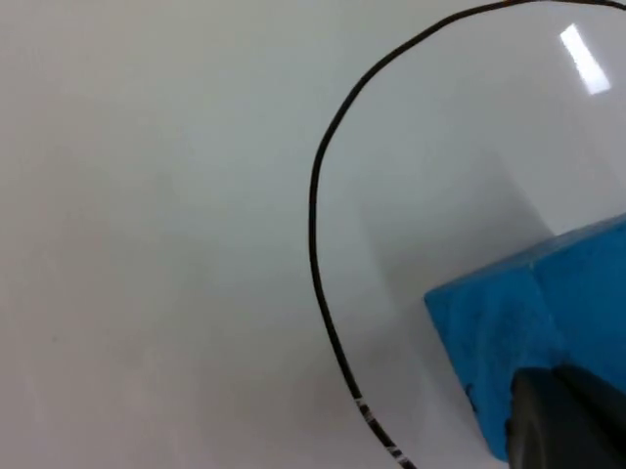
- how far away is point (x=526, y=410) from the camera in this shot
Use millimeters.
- 108 mm
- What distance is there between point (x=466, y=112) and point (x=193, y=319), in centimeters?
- 11.0 cm
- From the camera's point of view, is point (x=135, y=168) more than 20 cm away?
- No
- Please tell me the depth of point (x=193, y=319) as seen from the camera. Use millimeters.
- 160 mm
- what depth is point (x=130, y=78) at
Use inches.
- 6.7 in
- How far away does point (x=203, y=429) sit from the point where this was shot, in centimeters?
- 15.4 cm
